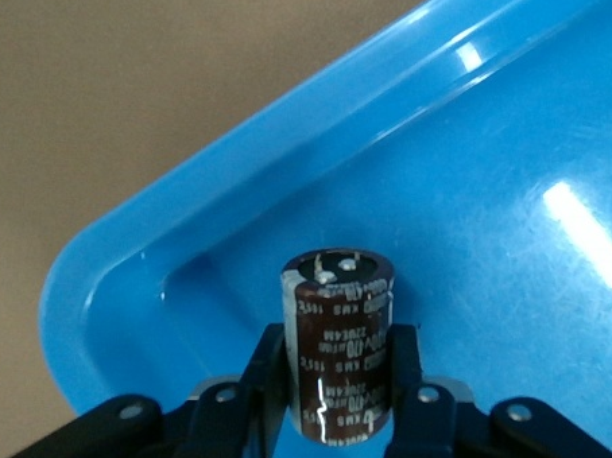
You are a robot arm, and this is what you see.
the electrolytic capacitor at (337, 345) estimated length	0.052 m
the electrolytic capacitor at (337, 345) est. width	0.026 m
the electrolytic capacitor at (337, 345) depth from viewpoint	0.130 m
